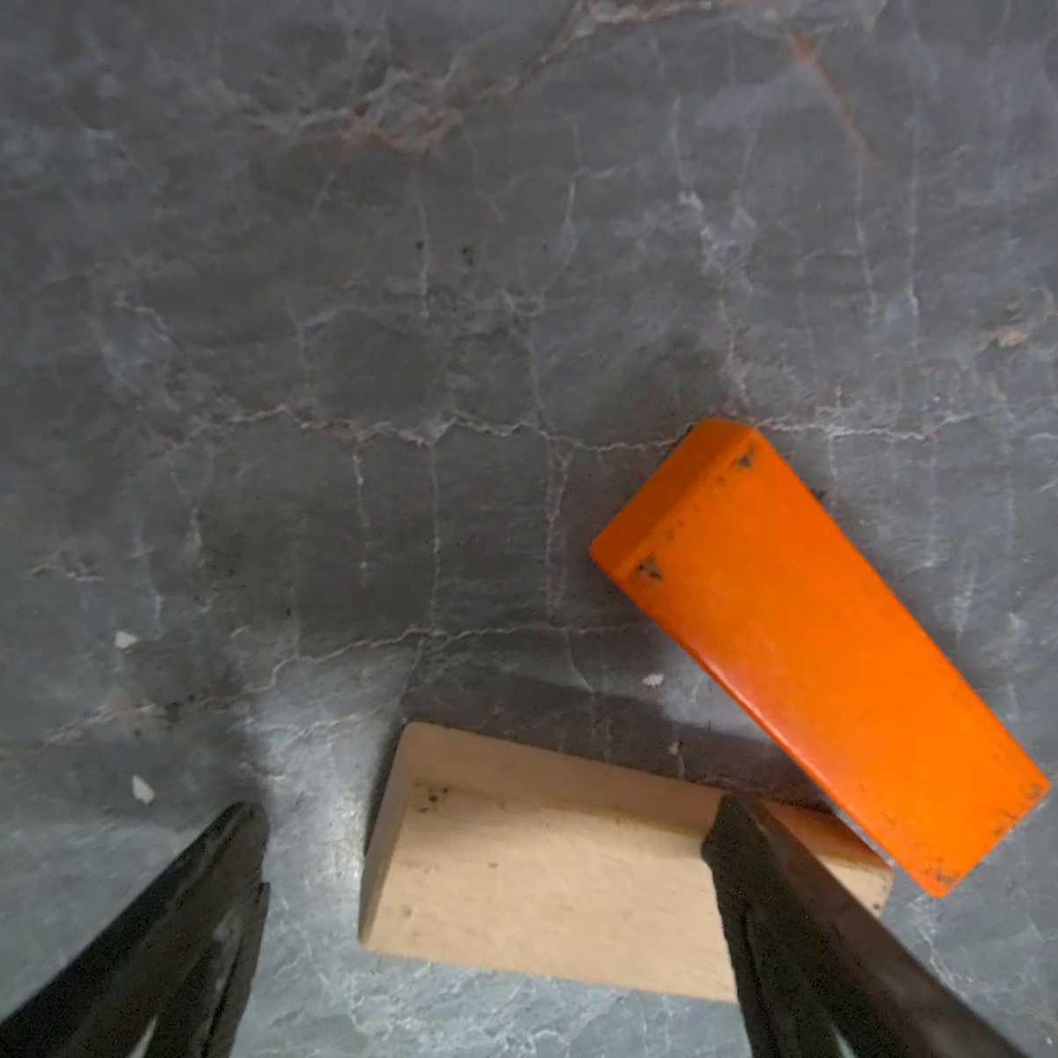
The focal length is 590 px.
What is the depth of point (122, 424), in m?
0.081
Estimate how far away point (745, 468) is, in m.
0.081
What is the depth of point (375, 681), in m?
0.095
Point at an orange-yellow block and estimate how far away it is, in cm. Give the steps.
Position in the image: (725, 548)
Edge pixels: (759, 723), (890, 591)
Size in pixels = sqrt((890 - 759)^2 + (723 - 591)^2) = 186 px
True size ≈ 2.7 cm
Depth = focal length * true size / size in pixels = 590 * 2.7 / 186 = 8.6 cm
